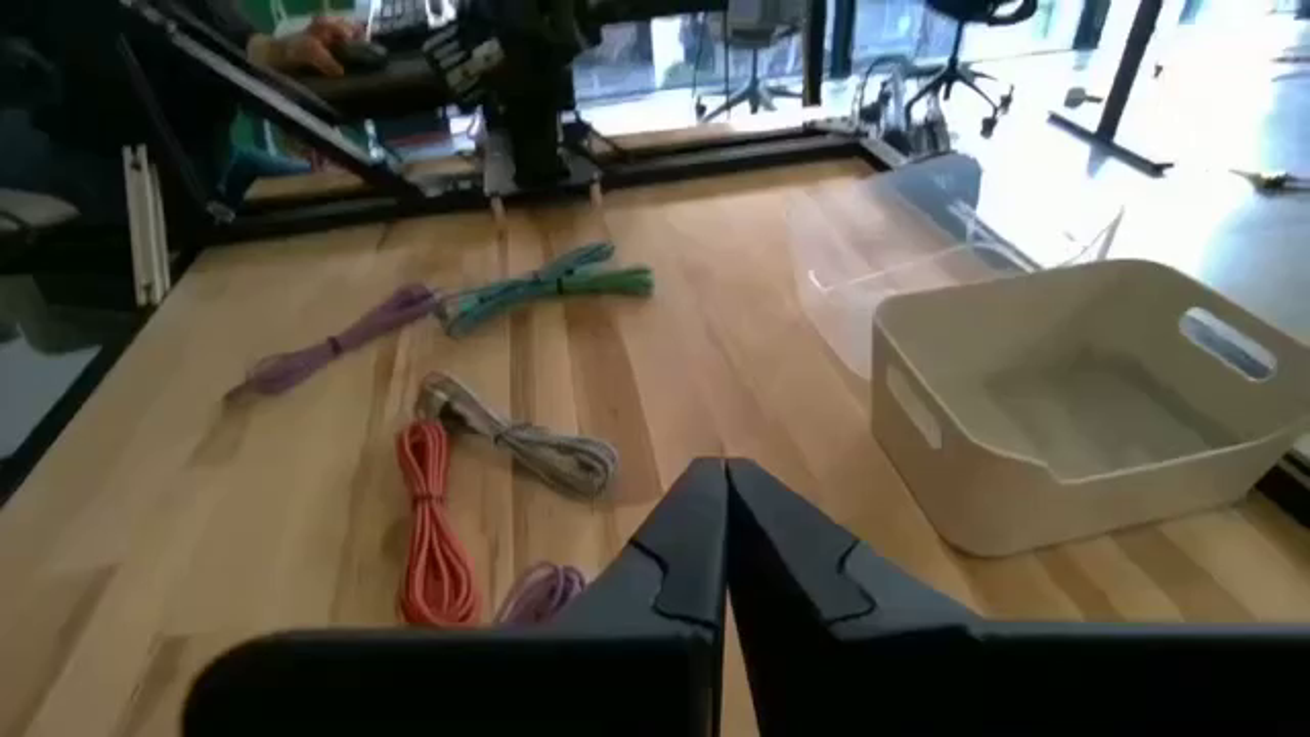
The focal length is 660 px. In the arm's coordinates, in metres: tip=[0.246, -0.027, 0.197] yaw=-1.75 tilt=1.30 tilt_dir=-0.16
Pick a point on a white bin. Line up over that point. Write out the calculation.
White bin: at (1094, 396)
Going straight down, the gripper lands: below the picture
Error right in the picture: about 0.245 m
Error up in the picture: about 0.252 m
Picture right, in the arm's axes = (cos(yaw), sin(yaw)) = (cos(-1.75), sin(-1.75)) = (-0.178, -0.984)
Picture up, in the arm's axes = (-sin(yaw), cos(yaw)) = (0.984, -0.178)
Move = error right * picture right + error up * picture up = 0.245 * (-0.178, -0.984) + 0.252 * (0.984, -0.178) = (0.204, -0.286) m
New position = tip + move = (0.246, -0.027) + (0.204, -0.286) = (0.450, -0.313) m
Distance to move = sqrt(0.204^2 + (-0.286)^2) = 0.351 m
Lined up before the move (within 0.02 m)? 0.351 >= 0.02, so no
